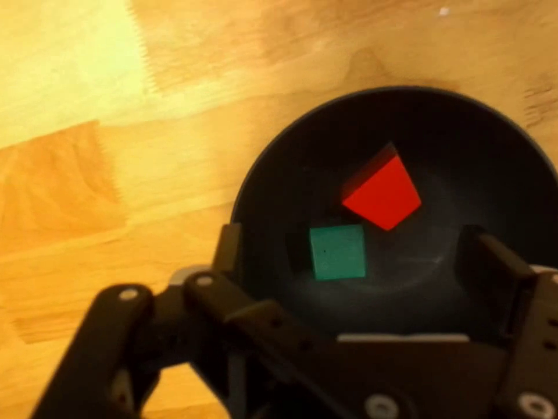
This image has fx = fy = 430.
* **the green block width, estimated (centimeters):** 3.3
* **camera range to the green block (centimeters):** 27.1
